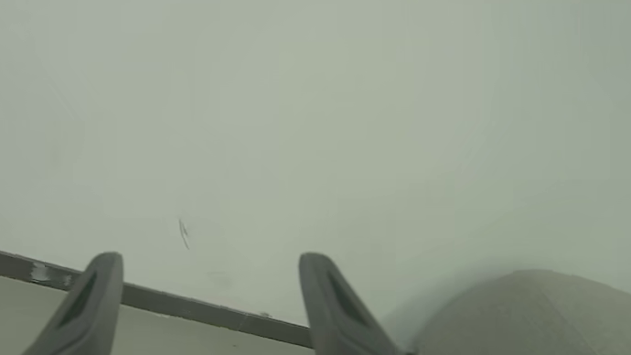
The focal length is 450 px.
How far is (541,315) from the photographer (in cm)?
64.8

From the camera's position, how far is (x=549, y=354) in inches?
23.91

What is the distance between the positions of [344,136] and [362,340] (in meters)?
0.537

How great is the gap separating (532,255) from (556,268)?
59 millimetres

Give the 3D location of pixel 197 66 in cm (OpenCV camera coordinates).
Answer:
(-13.8, -13.3, 52.1)

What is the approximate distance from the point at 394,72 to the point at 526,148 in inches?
8.98

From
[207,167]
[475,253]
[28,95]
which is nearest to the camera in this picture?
[28,95]

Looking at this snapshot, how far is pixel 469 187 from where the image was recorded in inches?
27.29

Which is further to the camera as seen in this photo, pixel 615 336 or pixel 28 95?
pixel 615 336

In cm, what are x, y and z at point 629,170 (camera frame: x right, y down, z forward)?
(44.2, -0.8, 72.6)

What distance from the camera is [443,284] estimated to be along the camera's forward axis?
792 mm

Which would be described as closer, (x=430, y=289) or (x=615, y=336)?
(x=615, y=336)

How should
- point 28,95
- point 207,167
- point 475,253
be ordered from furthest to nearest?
point 475,253
point 207,167
point 28,95

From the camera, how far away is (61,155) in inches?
21.11

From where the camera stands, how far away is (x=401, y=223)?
0.708m

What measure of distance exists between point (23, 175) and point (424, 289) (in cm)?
65.4

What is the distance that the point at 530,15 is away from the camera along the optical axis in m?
0.580

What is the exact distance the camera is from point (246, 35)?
518 millimetres

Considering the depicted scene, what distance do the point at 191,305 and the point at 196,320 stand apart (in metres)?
0.029

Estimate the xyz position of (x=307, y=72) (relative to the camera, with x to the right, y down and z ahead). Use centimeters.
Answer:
(-1.1, -12.6, 55.6)

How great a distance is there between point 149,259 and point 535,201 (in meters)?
0.582

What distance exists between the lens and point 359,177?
0.651m

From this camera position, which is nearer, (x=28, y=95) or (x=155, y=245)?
(x=28, y=95)
